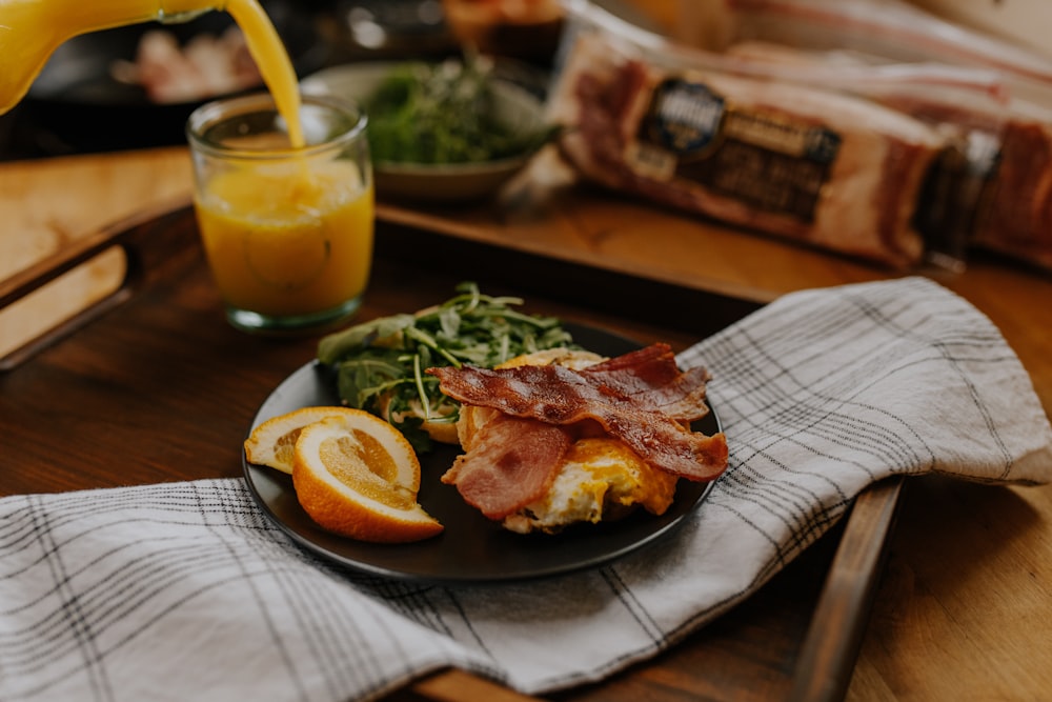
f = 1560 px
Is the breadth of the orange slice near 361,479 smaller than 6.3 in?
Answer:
Yes
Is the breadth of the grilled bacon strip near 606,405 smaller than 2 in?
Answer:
Yes
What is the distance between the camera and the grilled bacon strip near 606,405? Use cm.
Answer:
63.3 cm
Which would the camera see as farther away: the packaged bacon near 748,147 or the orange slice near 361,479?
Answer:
The packaged bacon
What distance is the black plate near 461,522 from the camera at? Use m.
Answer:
0.618 m
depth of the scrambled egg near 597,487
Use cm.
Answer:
59.4 cm
